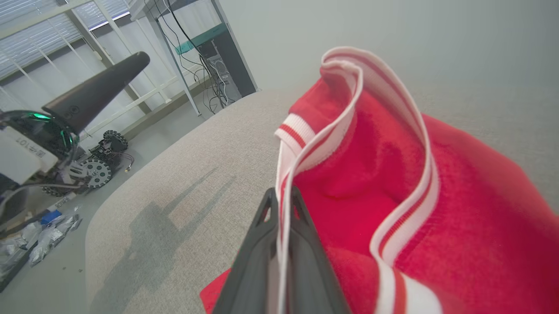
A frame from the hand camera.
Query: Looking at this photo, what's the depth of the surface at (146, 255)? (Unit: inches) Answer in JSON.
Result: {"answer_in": 9.3}
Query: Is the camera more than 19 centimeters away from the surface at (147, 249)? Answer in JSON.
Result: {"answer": true}
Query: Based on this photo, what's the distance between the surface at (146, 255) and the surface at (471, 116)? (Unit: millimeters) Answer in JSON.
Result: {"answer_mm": 363}
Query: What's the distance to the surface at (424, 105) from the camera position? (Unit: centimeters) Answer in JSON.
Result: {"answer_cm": 23.8}
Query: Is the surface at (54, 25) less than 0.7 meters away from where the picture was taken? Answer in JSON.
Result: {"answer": false}
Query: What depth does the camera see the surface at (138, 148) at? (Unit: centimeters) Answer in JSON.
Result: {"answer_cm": 171.4}
